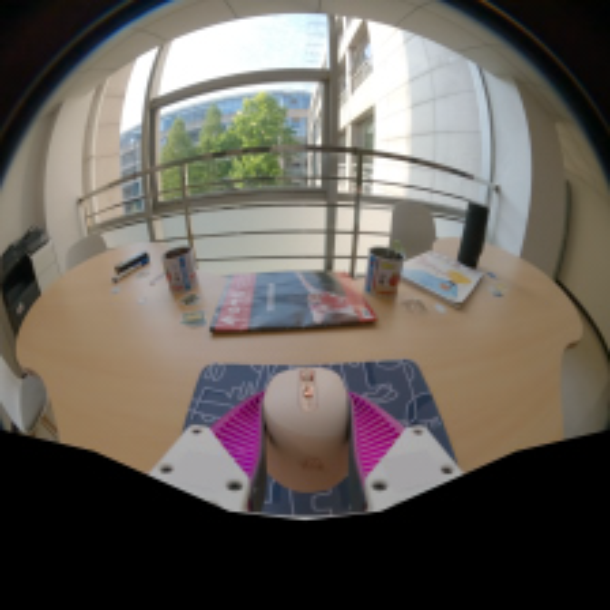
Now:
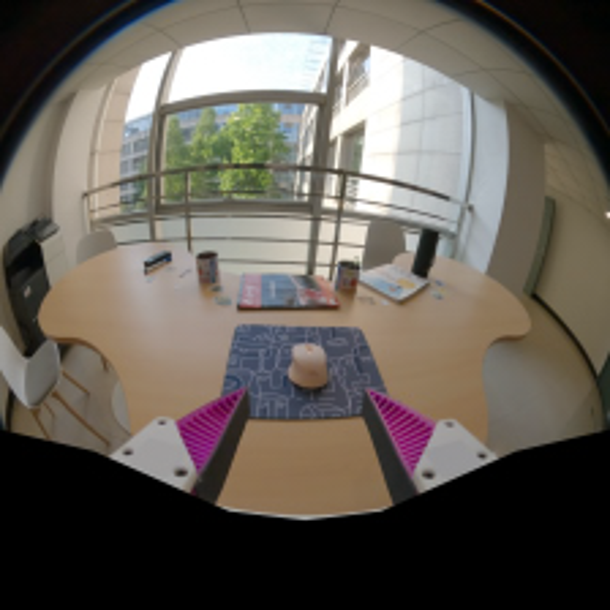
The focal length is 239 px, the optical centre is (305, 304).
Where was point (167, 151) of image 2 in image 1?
[161, 145]
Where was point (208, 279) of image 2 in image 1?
[180, 285]
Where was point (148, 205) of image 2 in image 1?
[144, 204]
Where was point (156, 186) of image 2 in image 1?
[151, 183]
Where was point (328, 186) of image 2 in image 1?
[342, 168]
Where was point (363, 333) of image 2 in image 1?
[420, 370]
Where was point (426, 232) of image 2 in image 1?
[474, 209]
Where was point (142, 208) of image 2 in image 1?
[139, 208]
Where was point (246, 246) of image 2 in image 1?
[254, 241]
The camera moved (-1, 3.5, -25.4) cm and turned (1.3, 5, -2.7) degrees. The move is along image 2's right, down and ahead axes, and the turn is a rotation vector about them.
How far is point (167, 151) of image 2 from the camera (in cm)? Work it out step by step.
Same point in image 1: (161, 145)
Lens distortion: too large to triangulate
Depth by eye ~ 153.8 cm
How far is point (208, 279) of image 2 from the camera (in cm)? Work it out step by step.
Same point in image 1: (180, 285)
Lens distortion: too large to triangulate
Depth by eye ~ 70.8 cm
